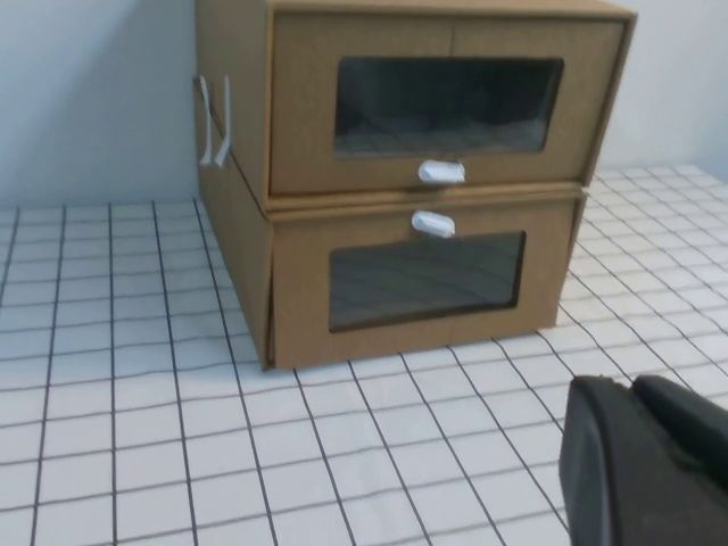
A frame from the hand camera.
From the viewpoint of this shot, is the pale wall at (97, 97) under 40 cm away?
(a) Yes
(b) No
(b) No

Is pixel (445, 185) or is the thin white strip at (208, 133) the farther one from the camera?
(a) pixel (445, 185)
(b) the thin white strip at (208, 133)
(b) the thin white strip at (208, 133)

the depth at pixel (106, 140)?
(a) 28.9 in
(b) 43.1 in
(a) 28.9 in

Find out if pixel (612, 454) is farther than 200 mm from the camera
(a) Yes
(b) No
(b) No

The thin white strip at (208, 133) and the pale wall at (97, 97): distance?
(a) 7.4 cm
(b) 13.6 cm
(b) 13.6 cm

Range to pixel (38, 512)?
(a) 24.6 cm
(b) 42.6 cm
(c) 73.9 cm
(b) 42.6 cm

